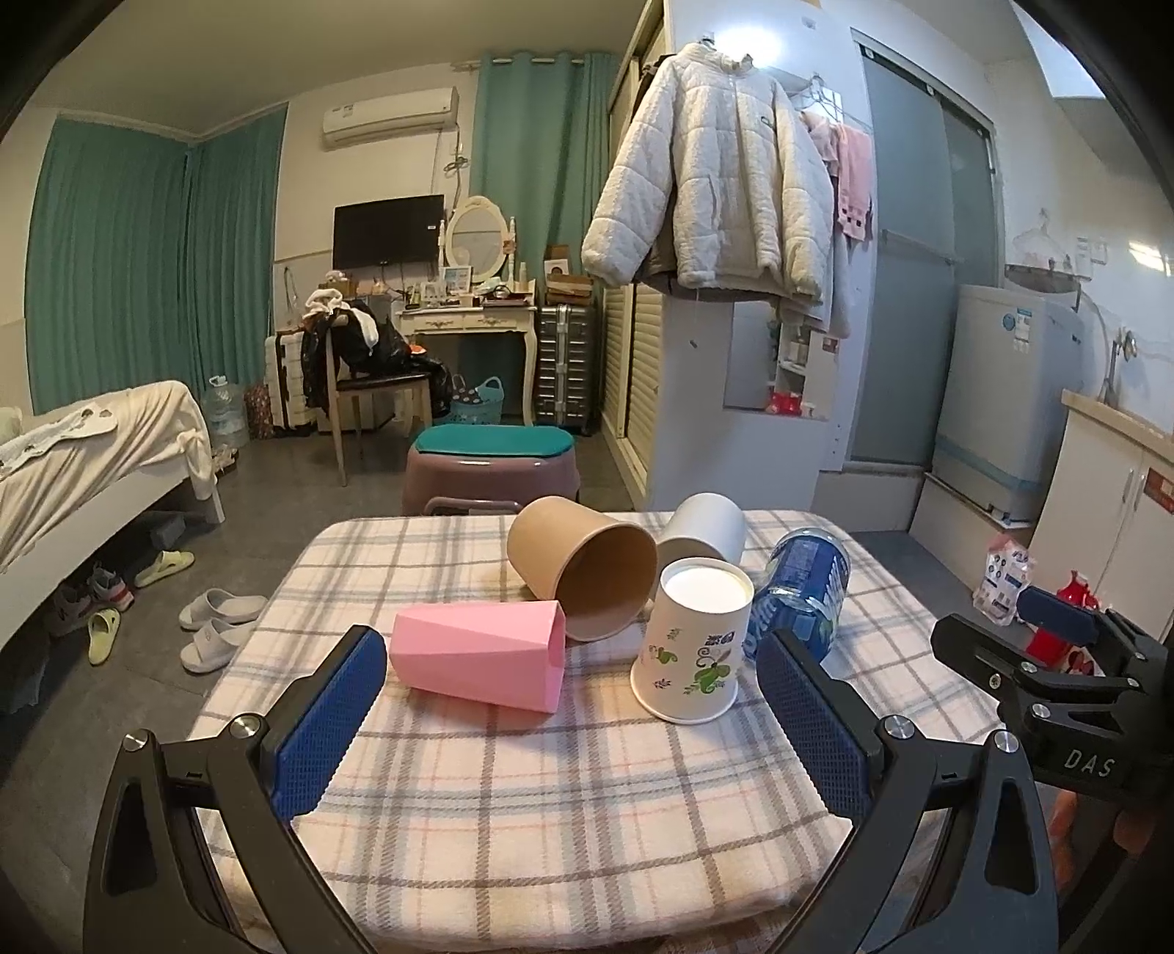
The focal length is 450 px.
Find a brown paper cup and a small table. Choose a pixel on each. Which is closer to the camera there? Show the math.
Brown paper cup: at (583, 577), depth ≈ 36.1 cm
Small table: at (514, 792), depth ≈ 19.5 cm
Depths: 19.5 < 36.1
Closer: small table
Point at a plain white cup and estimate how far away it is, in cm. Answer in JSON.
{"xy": [701, 525], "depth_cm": 32.5}
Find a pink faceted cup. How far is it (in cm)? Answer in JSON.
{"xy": [481, 652], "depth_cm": 22.4}
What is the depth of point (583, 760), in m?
0.217
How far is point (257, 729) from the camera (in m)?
0.059
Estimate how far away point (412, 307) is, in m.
2.163
